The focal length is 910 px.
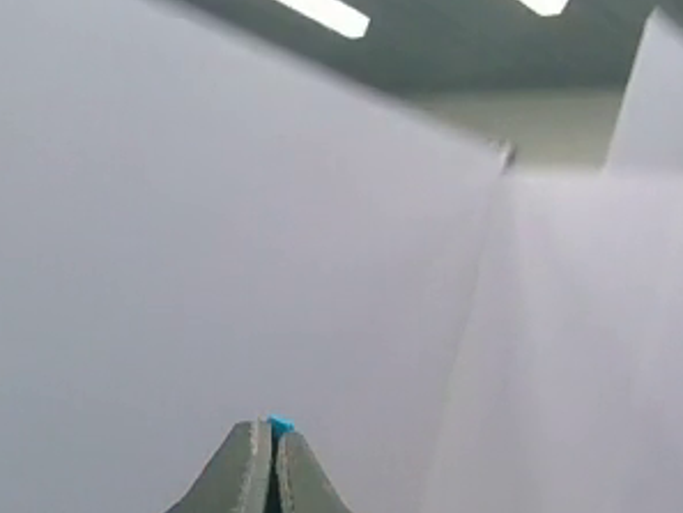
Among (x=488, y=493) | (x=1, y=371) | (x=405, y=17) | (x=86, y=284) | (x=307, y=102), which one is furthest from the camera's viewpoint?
(x=405, y=17)

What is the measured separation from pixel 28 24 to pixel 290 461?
28.53 inches

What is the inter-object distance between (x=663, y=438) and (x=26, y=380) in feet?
2.06

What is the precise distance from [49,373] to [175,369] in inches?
5.21

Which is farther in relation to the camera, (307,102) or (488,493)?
(488,493)

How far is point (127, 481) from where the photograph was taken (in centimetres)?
84.7

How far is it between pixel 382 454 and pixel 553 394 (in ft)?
0.69

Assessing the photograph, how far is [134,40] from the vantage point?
82.4 centimetres

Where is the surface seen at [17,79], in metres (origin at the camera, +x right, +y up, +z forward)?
(-0.275, 0.149, 0.760)

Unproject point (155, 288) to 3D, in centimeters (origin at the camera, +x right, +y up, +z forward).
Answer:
(-17.9, -3.1, 85.8)

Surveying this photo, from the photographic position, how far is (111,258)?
82.6cm

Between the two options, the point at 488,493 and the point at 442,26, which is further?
the point at 442,26

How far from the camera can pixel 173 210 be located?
0.86m

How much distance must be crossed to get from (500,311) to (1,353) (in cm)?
59.8

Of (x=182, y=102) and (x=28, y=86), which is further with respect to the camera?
(x=182, y=102)

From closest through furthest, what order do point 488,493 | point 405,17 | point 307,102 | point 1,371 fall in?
point 1,371 < point 307,102 < point 488,493 < point 405,17

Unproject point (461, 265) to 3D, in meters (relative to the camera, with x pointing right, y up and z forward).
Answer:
(0.146, -0.013, 1.129)

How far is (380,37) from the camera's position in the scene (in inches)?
156.25

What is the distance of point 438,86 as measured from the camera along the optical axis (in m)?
4.26

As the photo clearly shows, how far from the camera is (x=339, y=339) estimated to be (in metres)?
1.01

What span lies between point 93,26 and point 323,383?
1.464 ft

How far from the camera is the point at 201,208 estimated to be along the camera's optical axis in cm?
88.4

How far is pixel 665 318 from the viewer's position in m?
0.95
